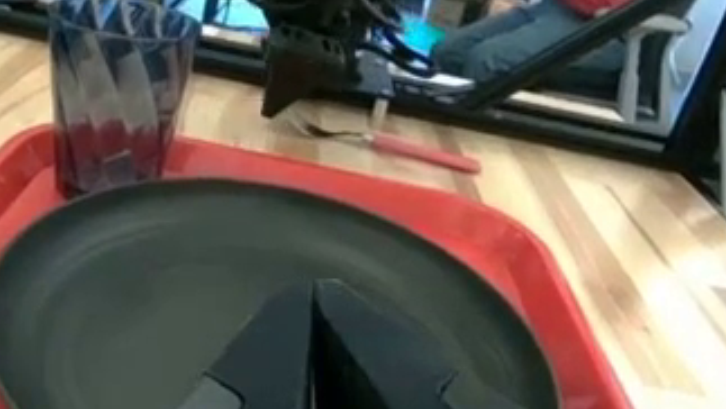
Give an estimate of the distance between point (374, 117) and point (30, 194). (Unit: inches) Tell me briefly.
=> Going straight from point (374, 117) to point (30, 194) covers 14.0 inches.
In this picture, how far from the camera is point (482, 394) in inches? Tell me briefly.
=> The camera is separated from point (482, 394) by 2.9 inches.
Measure point (455, 131) to point (540, 126), straight line. (Unit: inches) Tell me briefly.
=> The estimated distance from point (540, 126) to point (455, 131) is 3.5 inches.
depth of point (111, 371)
(Unit: inches) Tell me briefly.
=> Point (111, 371) sits 11.9 inches from the camera.
Next, the distance between point (495, 234) and point (111, 371). (Unit: inches) Tell me briefly.
=> The vector from point (495, 234) to point (111, 371) has a length of 11.6 inches.
Give me the range from the camera to point (30, 194). (Unit: inches) Tell me briefly.
=> Looking through the camera, point (30, 194) is about 16.7 inches away.
